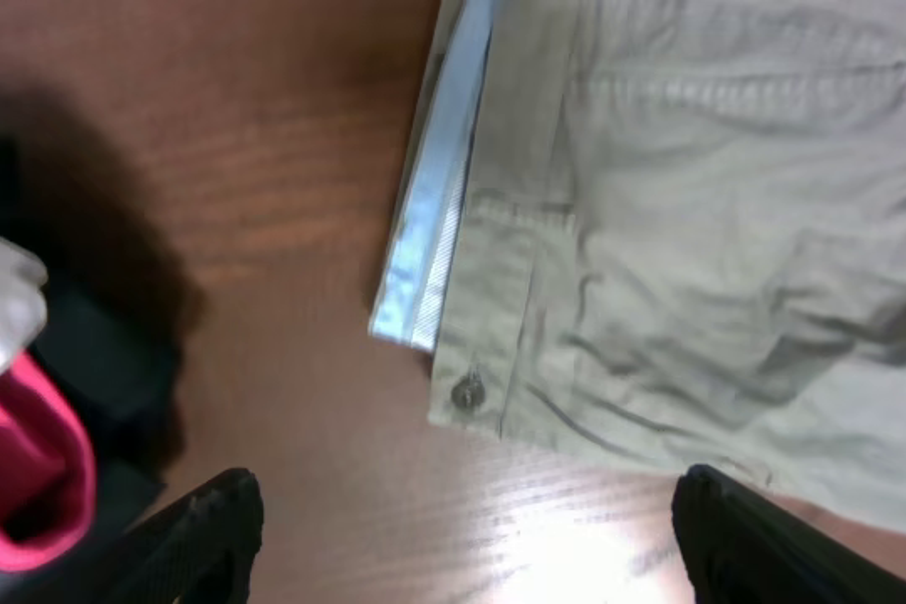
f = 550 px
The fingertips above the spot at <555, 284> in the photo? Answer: No.
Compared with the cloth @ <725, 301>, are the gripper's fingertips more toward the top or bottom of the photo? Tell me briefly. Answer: The gripper's fingertips are nearer the bottom of the photo than the cloth @ <725, 301>.
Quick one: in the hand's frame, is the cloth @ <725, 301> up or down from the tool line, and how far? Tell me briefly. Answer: Shift 4.6 cm down.
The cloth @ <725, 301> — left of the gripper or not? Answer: No.
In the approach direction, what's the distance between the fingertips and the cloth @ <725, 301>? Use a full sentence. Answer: The cloth @ <725, 301> lies ahead of the gripper tips, along the gripper axis, by 17.4 cm.
